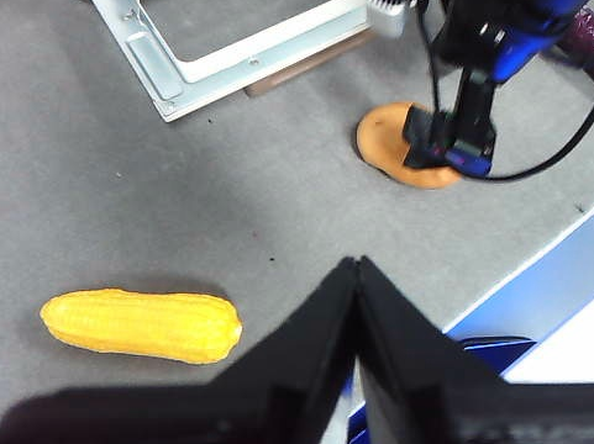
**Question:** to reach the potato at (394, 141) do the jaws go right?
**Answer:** Yes.

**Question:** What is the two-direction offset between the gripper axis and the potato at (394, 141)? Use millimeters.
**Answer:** right: 32, down: 76

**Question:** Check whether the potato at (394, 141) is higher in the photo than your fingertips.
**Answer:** Yes.

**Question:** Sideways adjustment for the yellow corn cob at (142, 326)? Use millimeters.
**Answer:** left: 144

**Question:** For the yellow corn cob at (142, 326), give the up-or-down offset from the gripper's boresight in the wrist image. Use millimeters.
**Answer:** down: 165

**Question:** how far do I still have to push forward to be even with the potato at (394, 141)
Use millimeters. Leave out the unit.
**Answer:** 338

